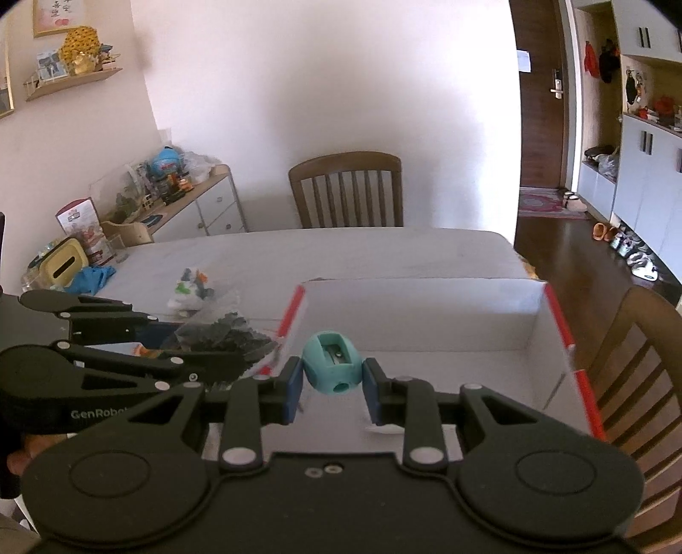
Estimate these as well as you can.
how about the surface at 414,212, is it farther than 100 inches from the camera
No
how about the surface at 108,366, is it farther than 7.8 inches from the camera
No
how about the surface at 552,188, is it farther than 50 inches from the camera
Yes
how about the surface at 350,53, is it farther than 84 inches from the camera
No
